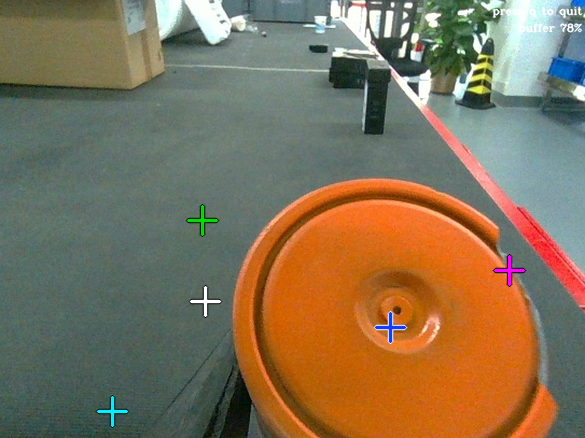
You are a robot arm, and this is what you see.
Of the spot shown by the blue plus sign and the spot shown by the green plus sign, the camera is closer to the spot shown by the blue plus sign.
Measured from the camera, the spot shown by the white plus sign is 0.435 m away.
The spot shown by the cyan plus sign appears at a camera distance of 0.329 m.
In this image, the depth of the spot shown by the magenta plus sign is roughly 0.066 m.
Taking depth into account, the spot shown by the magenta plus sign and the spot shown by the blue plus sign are 0.020 m apart.
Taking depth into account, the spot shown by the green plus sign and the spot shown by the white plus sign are 0.172 m apart.
